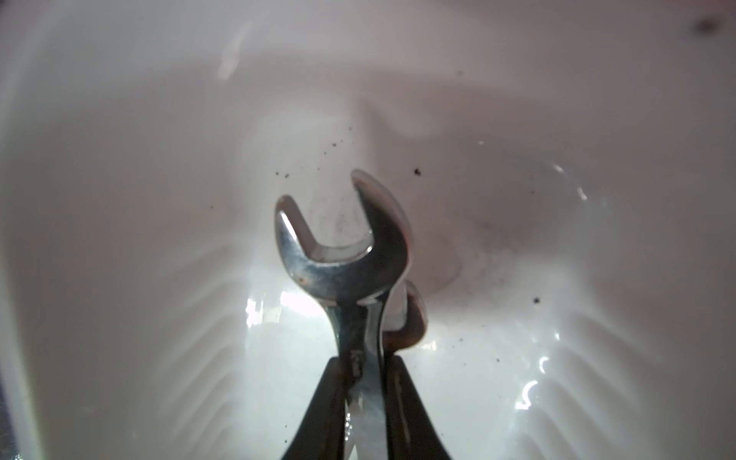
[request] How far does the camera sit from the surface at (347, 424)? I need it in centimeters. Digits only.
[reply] 9.1
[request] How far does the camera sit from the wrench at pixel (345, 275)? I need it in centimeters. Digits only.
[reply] 7.7
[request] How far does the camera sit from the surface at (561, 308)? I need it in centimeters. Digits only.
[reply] 10.4
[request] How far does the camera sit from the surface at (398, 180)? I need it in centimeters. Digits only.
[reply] 9.6
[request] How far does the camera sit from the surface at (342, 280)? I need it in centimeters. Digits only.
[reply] 7.7
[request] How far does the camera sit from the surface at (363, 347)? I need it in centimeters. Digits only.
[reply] 8.4
